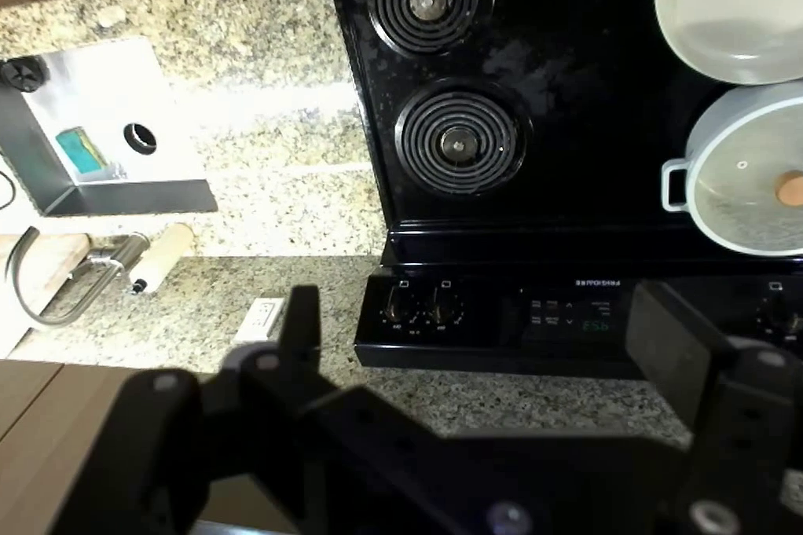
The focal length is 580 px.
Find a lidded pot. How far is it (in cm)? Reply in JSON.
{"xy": [744, 189], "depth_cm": 83.8}
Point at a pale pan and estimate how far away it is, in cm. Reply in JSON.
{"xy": [760, 24], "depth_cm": 78.4}
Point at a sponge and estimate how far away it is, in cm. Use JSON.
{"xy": [78, 150], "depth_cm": 144.6}
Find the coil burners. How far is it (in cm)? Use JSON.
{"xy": [458, 141], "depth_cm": 96.8}
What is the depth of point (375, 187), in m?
1.129
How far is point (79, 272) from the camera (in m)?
1.324
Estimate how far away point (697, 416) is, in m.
0.129
